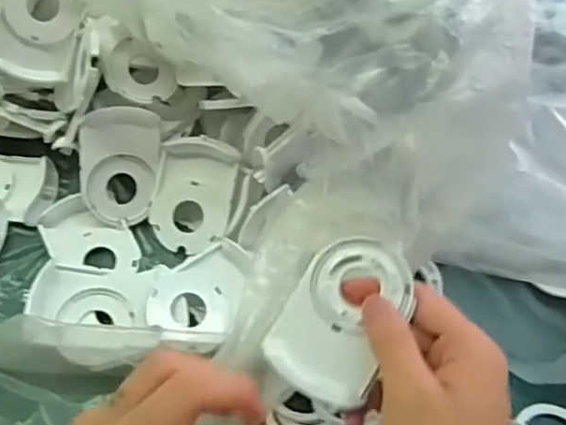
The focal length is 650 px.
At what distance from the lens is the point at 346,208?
0.415m

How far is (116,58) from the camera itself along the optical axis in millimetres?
449

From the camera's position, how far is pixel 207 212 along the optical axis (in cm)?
46.3

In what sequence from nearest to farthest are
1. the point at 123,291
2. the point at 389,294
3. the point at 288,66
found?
the point at 389,294 < the point at 288,66 < the point at 123,291

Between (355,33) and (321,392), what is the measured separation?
0.262 m

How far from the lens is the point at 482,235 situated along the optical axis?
0.440 meters

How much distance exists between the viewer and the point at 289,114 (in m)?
0.418

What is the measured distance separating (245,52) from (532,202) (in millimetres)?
200

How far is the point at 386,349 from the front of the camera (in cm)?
31.4

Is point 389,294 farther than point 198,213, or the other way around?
point 198,213

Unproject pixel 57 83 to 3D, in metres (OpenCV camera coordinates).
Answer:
(-0.167, -0.095, 0.462)

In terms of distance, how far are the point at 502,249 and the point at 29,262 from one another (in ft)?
1.049

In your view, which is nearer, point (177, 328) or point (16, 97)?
point (177, 328)

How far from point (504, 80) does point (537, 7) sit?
0.207 metres

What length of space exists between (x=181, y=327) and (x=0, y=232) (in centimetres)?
15.6

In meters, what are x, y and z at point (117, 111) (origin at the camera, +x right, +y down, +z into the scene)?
(-0.120, -0.072, 0.455)

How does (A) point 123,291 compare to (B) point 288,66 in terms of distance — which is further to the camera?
(A) point 123,291

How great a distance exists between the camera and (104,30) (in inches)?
17.94

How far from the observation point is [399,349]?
1.020 ft

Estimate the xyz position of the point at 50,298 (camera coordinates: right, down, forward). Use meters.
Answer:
(-0.155, 0.057, 0.425)

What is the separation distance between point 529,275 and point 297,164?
0.165 m

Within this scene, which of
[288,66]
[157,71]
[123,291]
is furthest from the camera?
[157,71]

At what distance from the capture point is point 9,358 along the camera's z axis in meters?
0.388
